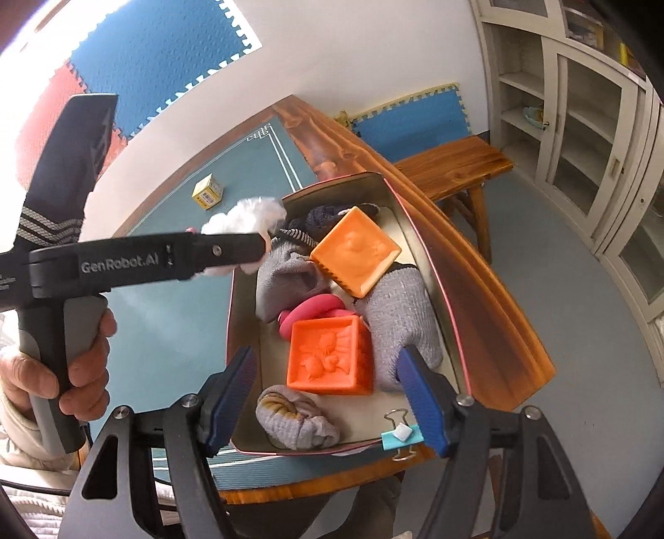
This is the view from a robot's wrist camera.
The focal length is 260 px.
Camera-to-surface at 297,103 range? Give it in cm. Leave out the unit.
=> 62.3
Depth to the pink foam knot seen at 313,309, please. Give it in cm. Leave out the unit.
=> 20.8
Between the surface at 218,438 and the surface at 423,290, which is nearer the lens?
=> surface at 218,438
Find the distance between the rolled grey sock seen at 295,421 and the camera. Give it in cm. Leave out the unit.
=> 16.9
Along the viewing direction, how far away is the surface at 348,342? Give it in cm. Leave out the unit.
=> 17.4
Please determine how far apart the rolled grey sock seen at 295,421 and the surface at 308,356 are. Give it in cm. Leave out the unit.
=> 5.2
